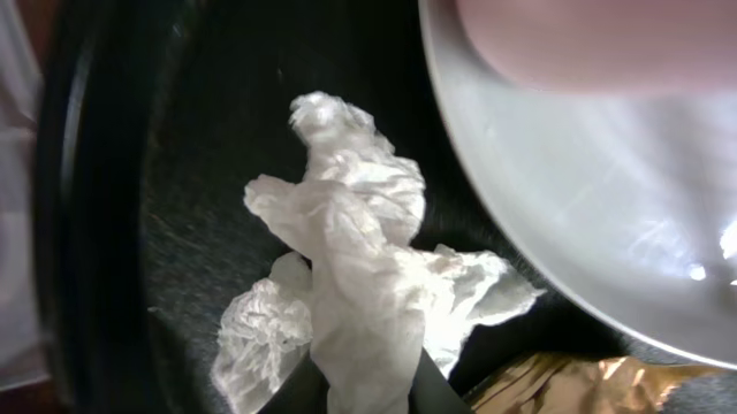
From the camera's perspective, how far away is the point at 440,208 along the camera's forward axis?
109mm

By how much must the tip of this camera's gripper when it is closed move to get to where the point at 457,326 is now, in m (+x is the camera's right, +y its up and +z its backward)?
(0.026, 0.000, -0.011)

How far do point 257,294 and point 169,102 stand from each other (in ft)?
0.200

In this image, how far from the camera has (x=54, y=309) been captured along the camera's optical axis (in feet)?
0.324

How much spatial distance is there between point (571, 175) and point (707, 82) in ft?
0.138

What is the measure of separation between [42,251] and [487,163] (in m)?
0.118

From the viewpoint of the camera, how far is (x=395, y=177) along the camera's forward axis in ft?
0.342

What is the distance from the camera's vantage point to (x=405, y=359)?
7.1cm

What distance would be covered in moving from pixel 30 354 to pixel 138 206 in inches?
2.51

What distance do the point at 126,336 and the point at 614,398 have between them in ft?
0.444

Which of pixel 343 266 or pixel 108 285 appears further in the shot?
pixel 108 285

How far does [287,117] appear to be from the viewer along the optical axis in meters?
0.107

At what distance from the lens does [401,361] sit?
0.237ft

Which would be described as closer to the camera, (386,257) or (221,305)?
(386,257)

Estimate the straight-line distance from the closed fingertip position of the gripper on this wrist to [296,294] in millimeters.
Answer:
24

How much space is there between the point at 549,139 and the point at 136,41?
0.114m

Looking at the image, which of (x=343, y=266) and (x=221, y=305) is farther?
(x=221, y=305)

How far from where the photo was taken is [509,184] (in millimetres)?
98

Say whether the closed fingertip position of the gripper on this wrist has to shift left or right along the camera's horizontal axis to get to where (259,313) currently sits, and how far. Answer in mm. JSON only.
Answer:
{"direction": "left", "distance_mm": 30}

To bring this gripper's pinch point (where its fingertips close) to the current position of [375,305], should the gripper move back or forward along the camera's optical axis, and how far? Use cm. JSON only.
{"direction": "back", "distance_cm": 1.7}

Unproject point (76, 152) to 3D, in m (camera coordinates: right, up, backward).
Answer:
(-0.076, 0.014, -0.096)

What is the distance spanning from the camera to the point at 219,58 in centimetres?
10.5

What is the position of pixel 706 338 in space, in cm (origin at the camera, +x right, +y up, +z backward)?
(8.4, -3.3, -9.3)

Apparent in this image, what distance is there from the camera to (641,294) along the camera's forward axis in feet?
0.327

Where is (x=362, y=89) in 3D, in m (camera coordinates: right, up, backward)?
(-0.002, 0.033, -0.105)
